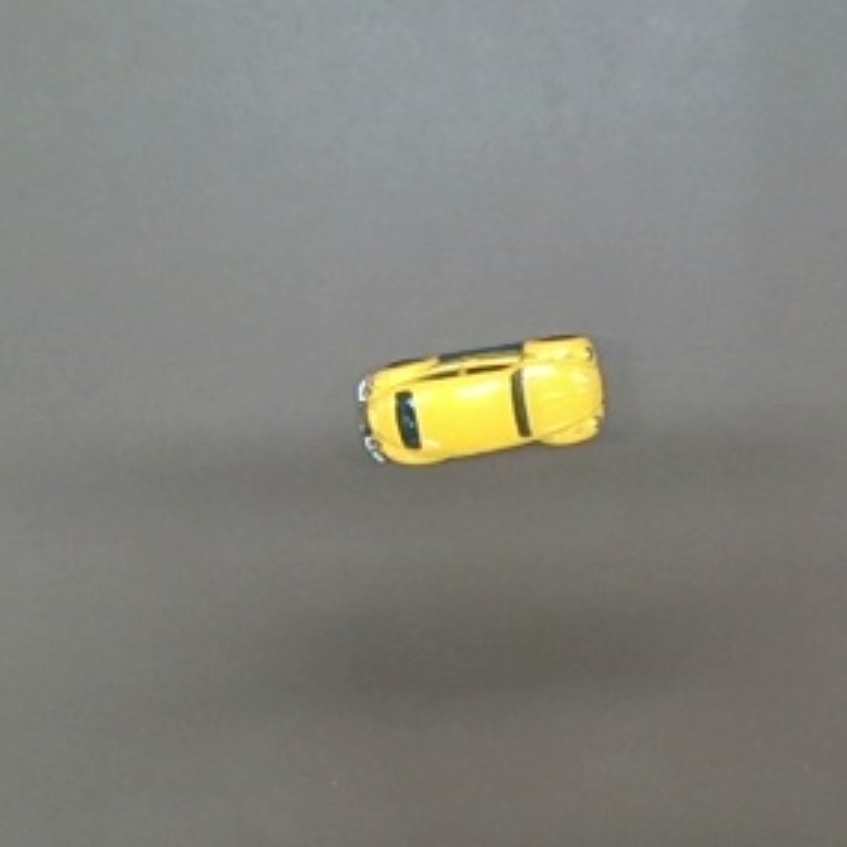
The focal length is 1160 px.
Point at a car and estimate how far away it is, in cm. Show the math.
Pixel: (480, 402)
Edges: (364, 419), (601, 385)
Size in the image = √((601 − 364)² + (419 − 385)²) = 239 px
Real size ≈ 10.7 cm
Depth = focal length × real size / size in the image = 1160 × 10.7 / 239 = 51.9 cm
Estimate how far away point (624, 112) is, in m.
0.504
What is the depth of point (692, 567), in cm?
55.5
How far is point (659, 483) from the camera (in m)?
0.545
